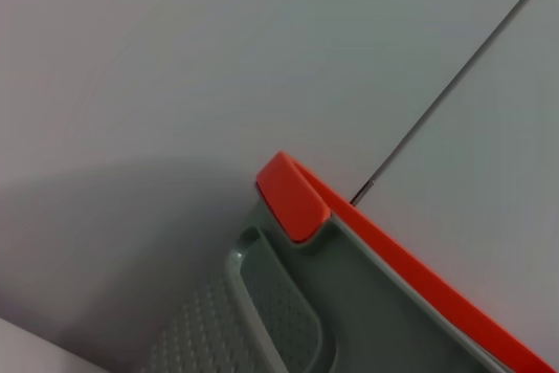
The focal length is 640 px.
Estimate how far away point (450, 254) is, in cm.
53.1
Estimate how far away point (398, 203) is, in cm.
50.1
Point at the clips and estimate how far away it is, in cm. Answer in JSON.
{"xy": [291, 196], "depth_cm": 32.9}
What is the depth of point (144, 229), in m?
0.44
